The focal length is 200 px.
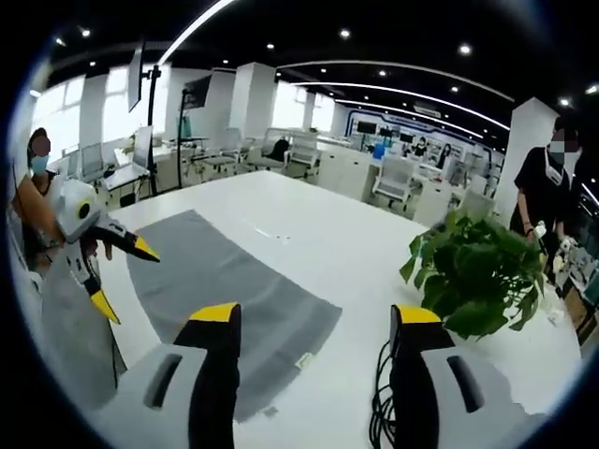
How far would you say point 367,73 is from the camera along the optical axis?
3854 millimetres

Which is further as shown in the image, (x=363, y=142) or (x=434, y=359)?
(x=363, y=142)

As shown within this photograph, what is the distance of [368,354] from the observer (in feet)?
1.059

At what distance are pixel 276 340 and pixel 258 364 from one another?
0.064 metres

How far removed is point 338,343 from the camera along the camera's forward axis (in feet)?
1.135

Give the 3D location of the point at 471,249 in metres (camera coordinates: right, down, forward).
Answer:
(0.292, 0.053, 0.269)

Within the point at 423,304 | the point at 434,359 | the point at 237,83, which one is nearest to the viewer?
the point at 434,359

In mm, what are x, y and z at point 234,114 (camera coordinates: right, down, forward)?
(-1802, -2536, 4050)

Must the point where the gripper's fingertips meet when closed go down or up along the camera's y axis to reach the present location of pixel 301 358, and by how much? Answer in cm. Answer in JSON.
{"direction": "down", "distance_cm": 20.6}

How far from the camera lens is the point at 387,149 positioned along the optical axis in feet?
9.811

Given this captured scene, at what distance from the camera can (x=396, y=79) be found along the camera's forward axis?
3624mm

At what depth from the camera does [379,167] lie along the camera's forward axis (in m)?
2.665

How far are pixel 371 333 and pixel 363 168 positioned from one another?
252.5cm

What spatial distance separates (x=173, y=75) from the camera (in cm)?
282.8

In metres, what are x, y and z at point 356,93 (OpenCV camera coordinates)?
(1.596, -4.353, 5.673)

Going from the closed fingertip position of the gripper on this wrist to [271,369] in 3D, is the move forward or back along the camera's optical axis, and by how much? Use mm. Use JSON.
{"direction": "forward", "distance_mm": 151}

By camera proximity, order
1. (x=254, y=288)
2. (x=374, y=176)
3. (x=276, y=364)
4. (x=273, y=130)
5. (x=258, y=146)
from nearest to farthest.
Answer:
(x=276, y=364), (x=254, y=288), (x=374, y=176), (x=273, y=130), (x=258, y=146)

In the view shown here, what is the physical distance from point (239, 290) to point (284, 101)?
20.614 ft

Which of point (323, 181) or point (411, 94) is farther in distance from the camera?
point (411, 94)

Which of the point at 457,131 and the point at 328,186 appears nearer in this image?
the point at 328,186

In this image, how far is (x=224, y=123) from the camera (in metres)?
4.381

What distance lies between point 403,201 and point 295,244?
2.188 metres

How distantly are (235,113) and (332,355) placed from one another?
500.4cm

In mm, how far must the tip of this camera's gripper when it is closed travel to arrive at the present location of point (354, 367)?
293

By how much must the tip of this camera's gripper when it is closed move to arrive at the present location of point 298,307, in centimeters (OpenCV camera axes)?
(-3.7, 14.4, 29.6)

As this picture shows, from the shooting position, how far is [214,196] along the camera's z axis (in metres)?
0.888

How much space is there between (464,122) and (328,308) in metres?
7.034
